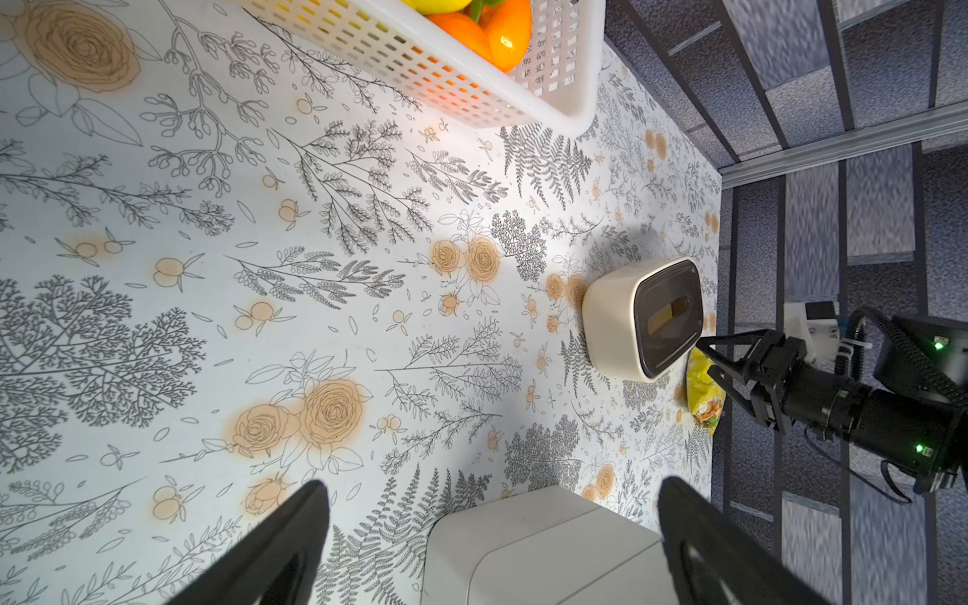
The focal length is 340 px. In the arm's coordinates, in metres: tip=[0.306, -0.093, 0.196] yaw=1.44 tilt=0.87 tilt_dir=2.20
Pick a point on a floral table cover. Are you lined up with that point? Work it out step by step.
Floral table cover: pixel (300, 269)
Spot straight below the gripper: (317, 400)
Error right in the image ≈ -0.014 m
Error up in the image ≈ 0.080 m
Image right, in the arm's axes = (cos(yaw), sin(yaw)) = (cos(1.44), sin(1.44)) = (0.130, 0.991)
Image up, in the arm's axes = (-sin(yaw), cos(yaw)) = (-0.991, 0.130)
Move = error right * image right + error up * image up = -0.014 * (0.130, 0.991) + 0.080 * (-0.991, 0.130) = (-0.081, -0.003) m
New position = tip + move = (0.306, -0.093) + (-0.081, -0.003) = (0.225, -0.096) m
Distance to move = sqrt((-0.081)^2 + (-0.003)^2) = 0.081 m
Lined up (within 0.02 m)? 0.081 >= 0.02, so no
